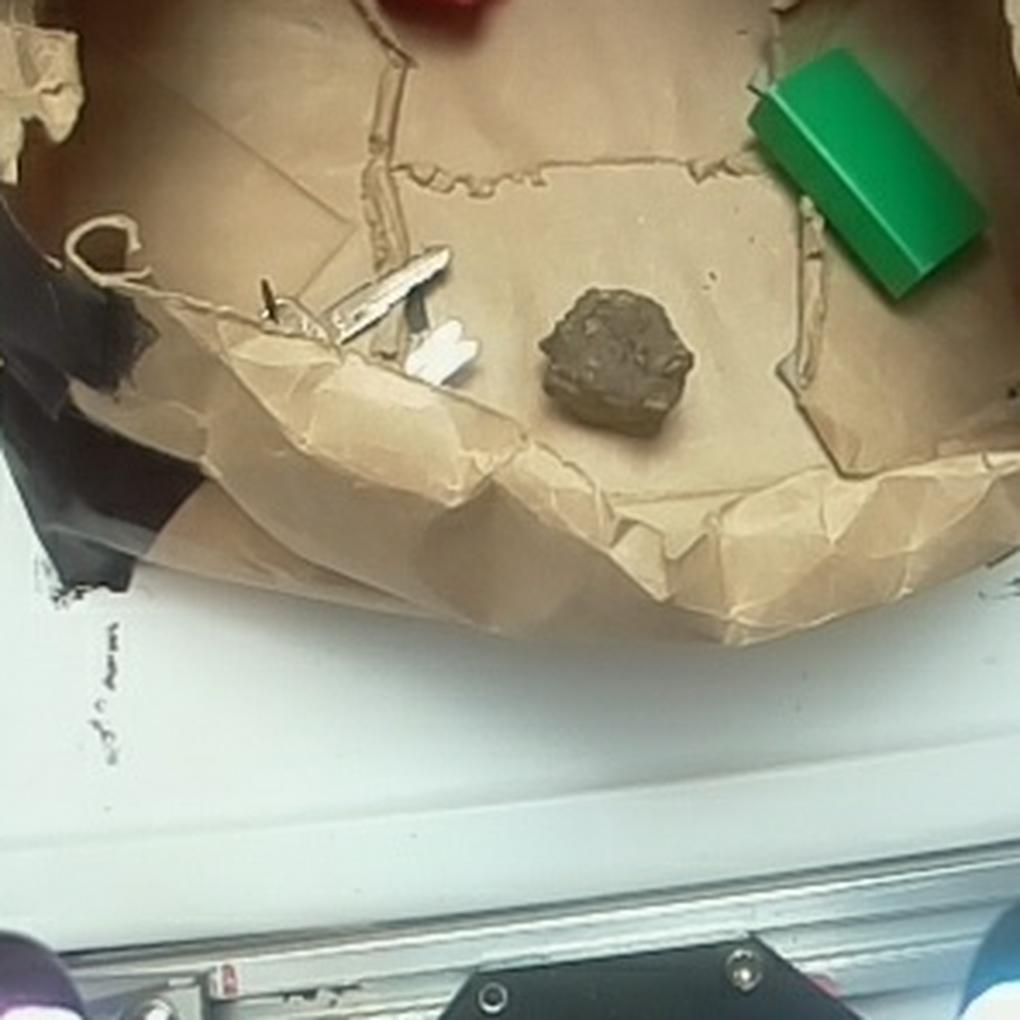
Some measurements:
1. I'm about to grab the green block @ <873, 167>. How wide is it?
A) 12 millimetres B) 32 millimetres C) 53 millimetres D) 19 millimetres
B) 32 millimetres
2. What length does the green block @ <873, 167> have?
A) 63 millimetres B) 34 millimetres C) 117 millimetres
A) 63 millimetres
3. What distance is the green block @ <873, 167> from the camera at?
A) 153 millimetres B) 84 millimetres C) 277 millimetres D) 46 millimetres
C) 277 millimetres
